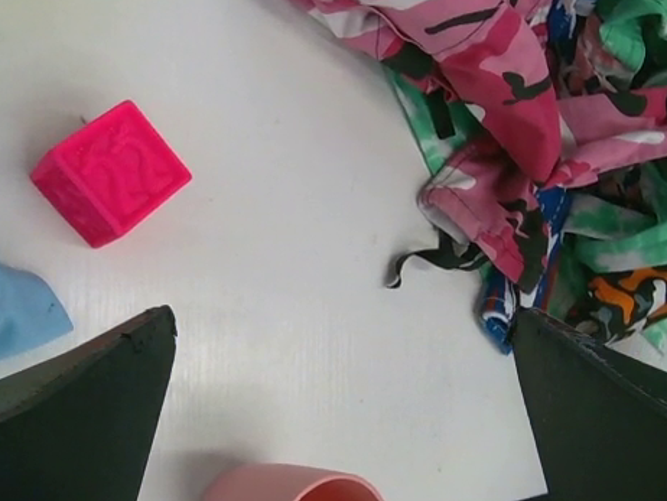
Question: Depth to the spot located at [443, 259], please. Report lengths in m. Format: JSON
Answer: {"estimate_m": 0.486}

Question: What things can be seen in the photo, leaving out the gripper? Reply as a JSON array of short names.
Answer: ["bright pink cube", "light blue object", "pile of patterned cloth", "salmon-pink cup", "white surface"]

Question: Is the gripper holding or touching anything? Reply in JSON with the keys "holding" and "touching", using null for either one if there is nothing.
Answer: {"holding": null, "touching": null}

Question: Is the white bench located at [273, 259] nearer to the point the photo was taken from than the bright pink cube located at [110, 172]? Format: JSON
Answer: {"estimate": false}

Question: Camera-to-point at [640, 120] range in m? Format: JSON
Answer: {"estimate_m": 0.525}

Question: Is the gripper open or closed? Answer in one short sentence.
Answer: The gripper is open.

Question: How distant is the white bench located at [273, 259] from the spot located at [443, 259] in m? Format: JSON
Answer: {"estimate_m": 0.166}

